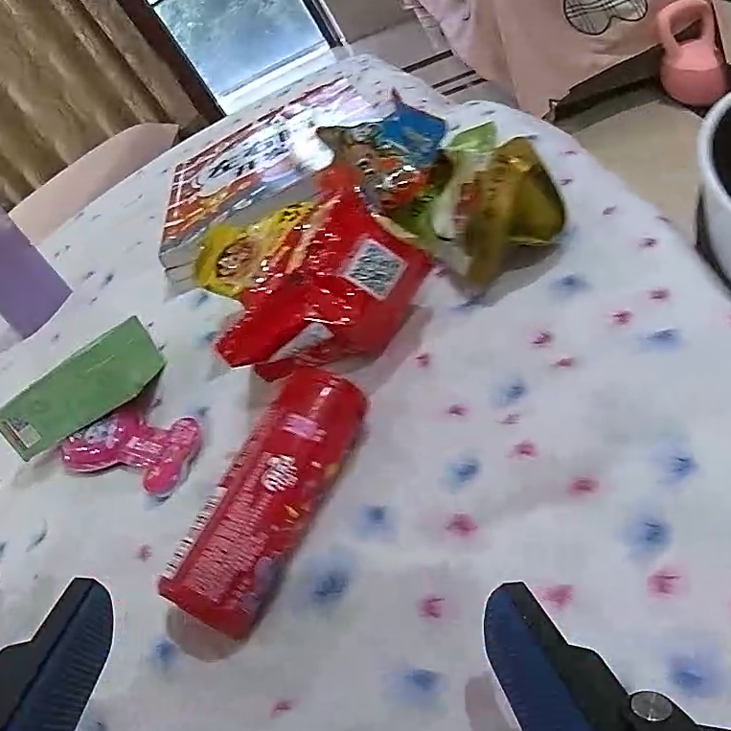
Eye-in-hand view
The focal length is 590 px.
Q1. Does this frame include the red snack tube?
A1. yes

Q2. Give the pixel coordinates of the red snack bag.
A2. <330, 295>

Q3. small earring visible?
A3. no

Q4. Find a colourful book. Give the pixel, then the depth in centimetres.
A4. <253, 175>, 35.1 cm

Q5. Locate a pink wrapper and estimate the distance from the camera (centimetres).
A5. <138, 448>, 26.2 cm

